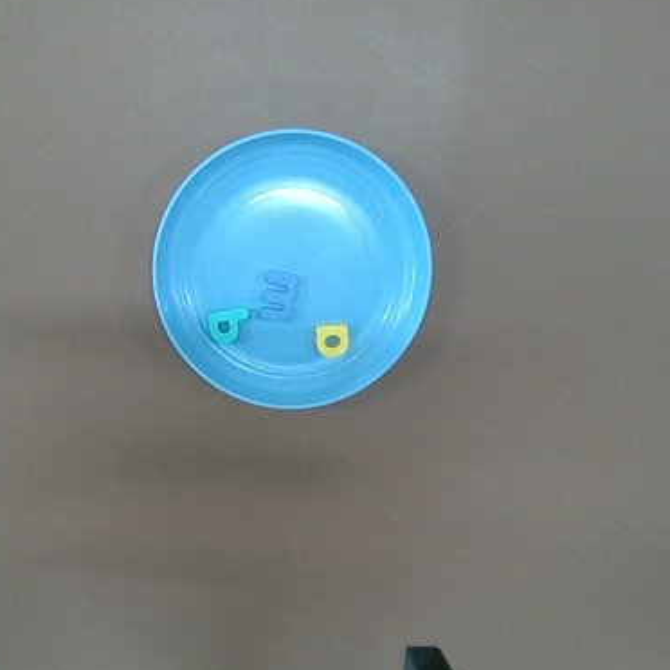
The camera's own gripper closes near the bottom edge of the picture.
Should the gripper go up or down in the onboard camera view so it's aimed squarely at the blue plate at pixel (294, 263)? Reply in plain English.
The gripper should go up.
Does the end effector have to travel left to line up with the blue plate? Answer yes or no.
No.
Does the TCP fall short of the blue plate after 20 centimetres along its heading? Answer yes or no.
Yes.
